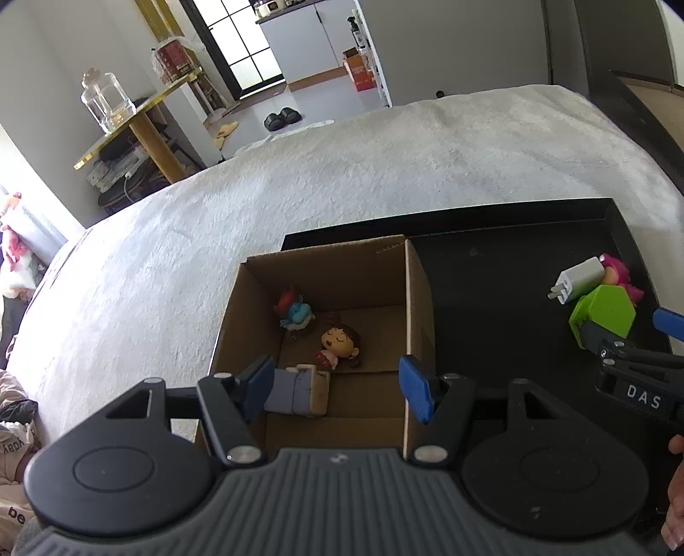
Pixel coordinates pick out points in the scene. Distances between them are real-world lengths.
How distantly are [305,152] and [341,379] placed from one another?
47.5 cm

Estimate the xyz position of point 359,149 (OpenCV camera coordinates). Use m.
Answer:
(0.041, -0.245, 0.534)

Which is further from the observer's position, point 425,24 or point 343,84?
point 343,84

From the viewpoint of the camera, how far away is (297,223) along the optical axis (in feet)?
1.484

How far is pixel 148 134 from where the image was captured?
84.1cm

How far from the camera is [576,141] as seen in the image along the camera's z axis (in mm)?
363

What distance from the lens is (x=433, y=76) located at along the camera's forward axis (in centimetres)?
123.2

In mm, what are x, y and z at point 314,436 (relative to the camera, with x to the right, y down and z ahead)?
(-19, 128, 250)

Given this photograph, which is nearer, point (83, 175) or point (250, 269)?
point (250, 269)

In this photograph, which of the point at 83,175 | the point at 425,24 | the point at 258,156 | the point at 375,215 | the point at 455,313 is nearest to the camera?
the point at 455,313

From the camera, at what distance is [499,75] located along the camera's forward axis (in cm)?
116.4

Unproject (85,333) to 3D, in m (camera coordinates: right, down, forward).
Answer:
(-0.521, 0.099, 0.503)

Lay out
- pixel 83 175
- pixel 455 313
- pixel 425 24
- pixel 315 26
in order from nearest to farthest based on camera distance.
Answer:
pixel 455 313 < pixel 425 24 < pixel 83 175 < pixel 315 26

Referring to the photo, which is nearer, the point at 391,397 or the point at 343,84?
the point at 391,397

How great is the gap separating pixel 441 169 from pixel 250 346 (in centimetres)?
35.7

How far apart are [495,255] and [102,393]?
584mm

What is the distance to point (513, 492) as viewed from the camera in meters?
0.044

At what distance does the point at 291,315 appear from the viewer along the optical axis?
0.933ft

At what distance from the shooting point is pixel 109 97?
0.593 m

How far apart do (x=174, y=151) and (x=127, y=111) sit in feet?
2.836

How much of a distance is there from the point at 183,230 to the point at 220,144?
176.2 cm

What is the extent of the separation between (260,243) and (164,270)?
0.210m

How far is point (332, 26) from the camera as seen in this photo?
1836 mm
